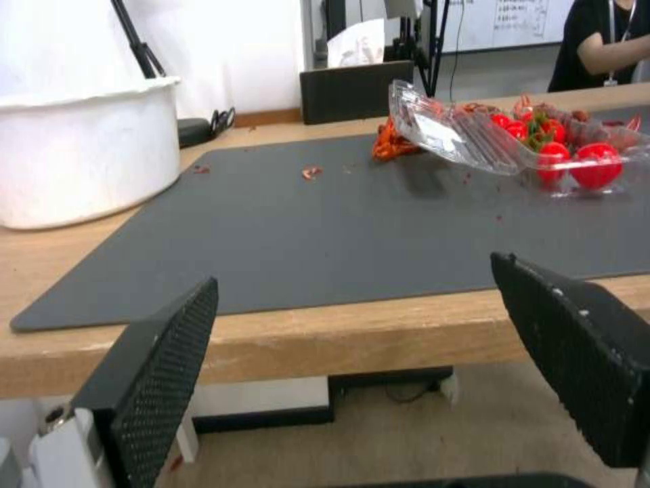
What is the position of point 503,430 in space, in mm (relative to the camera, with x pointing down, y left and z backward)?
(446, -582, -1056)

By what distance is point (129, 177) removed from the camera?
1.116ft

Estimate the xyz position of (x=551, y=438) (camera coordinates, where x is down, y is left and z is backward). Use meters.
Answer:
(0.451, -0.715, -1.020)

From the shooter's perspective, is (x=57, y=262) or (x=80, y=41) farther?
(x=80, y=41)

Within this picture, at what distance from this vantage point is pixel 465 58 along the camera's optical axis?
2.542m

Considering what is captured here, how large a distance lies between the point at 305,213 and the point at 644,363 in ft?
0.813

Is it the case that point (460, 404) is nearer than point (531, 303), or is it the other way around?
point (531, 303)

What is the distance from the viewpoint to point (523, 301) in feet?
0.318

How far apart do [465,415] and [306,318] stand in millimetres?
1125

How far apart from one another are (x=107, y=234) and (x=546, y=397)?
4.418 ft

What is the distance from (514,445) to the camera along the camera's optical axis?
1.015m

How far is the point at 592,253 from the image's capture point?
197mm

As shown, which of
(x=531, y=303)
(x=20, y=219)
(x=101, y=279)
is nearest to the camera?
(x=531, y=303)

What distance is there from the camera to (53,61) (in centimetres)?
73.5

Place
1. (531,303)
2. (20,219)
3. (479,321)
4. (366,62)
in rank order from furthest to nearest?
1. (366,62)
2. (20,219)
3. (479,321)
4. (531,303)

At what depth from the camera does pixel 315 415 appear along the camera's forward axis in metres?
1.126

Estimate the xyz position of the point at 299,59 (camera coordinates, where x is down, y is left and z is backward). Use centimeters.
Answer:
(-31.0, 5.4, -72.3)

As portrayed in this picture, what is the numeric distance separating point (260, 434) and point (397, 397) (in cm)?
49.2

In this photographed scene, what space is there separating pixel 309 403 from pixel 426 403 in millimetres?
411

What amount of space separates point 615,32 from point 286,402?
198.3cm

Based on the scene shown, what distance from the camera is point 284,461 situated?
1.042m

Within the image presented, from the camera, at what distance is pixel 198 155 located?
1.765 feet

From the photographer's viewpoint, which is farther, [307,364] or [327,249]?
[327,249]
